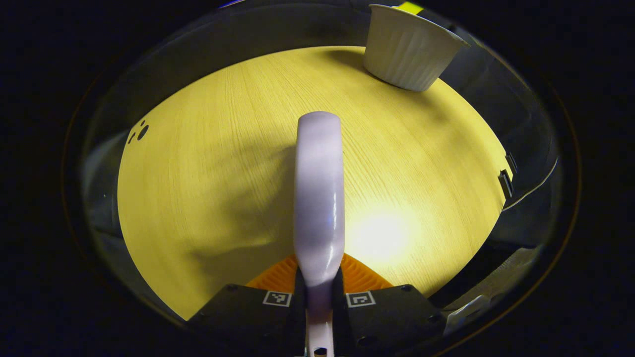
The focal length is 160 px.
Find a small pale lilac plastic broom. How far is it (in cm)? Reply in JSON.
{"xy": [319, 199], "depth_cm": 10.7}
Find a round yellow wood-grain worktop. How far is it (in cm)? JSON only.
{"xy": [208, 163], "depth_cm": 17.2}
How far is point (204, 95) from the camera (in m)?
0.21
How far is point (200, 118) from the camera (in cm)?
19.5
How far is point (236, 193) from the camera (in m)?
0.17
